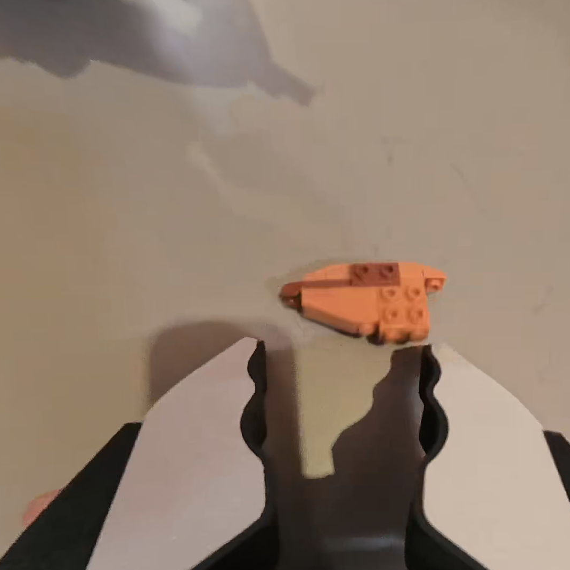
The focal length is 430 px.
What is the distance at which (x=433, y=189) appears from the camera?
16.4 cm

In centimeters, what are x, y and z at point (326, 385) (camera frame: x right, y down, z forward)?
(1.5, 3.5, 14.2)

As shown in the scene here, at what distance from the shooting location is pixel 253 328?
5.93 inches

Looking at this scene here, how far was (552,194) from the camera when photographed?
160mm

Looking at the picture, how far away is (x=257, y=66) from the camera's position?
0.607 feet

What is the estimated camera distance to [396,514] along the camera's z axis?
0.12 m

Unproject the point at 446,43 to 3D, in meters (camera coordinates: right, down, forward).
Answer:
(0.066, -0.091, 0.184)

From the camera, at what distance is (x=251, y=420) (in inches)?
3.77

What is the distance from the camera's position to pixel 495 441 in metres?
0.08

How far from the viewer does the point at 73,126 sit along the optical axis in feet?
0.59

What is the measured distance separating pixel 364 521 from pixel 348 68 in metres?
0.17

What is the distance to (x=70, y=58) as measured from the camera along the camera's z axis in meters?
0.19

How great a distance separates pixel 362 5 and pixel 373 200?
8.1 cm

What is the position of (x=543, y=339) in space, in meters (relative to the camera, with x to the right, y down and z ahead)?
(0.093, 0.020, 0.142)
